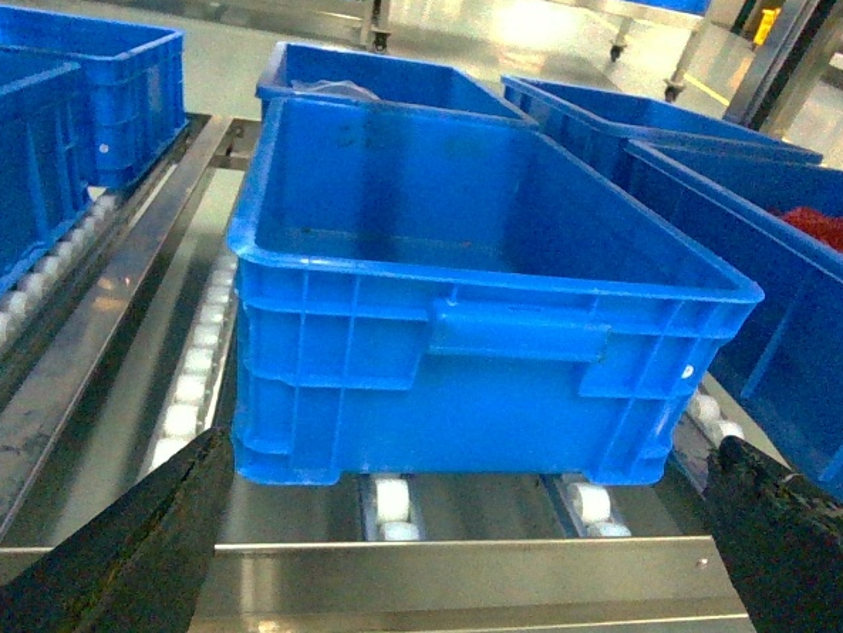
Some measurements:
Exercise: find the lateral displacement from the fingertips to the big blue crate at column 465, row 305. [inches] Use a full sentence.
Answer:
The left/right gap between the gripper fingers and the big blue crate at column 465, row 305 measures 1.0 inches to the right.
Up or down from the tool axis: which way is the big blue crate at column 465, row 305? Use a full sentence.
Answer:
For pointing at the big blue crate at column 465, row 305, the required vertical shift in the end effector's frame is down.
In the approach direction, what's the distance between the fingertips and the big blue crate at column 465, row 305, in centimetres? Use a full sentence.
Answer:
Along the gripper's pointing direction, the big blue crate at column 465, row 305 lies ahead of the fingertips by 20.1 centimetres.
